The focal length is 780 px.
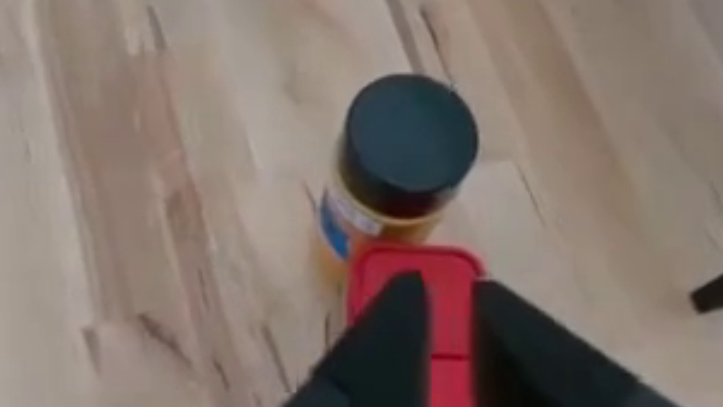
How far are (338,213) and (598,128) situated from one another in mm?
180

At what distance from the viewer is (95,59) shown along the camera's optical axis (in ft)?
1.225

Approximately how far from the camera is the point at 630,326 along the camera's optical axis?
1.183 feet

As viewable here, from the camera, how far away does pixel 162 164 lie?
0.358 m

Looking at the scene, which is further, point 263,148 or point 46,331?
point 263,148

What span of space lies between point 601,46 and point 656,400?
1.244 feet

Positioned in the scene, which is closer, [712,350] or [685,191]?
[712,350]

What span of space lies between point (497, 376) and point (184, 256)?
270 mm

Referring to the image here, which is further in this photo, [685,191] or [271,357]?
[685,191]

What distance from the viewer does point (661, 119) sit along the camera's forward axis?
0.409 metres

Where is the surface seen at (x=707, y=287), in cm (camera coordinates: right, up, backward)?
(15.8, -3.8, -35.6)

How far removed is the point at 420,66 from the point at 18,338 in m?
0.224

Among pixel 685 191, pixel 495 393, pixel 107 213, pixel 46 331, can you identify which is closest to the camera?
pixel 495 393

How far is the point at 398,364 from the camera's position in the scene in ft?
0.254

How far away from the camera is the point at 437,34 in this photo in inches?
16.08

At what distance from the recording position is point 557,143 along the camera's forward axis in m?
0.393

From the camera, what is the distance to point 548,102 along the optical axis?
0.402 metres

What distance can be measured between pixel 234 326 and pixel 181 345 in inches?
0.90

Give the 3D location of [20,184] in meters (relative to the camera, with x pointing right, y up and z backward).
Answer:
(-0.149, 0.009, -0.344)

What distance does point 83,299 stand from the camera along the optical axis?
329mm

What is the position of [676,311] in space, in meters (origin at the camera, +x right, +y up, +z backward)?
(0.148, -0.051, -0.367)

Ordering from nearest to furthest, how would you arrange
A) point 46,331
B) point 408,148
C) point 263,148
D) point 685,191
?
point 408,148 → point 46,331 → point 263,148 → point 685,191

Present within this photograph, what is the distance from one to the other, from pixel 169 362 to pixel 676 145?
272 mm
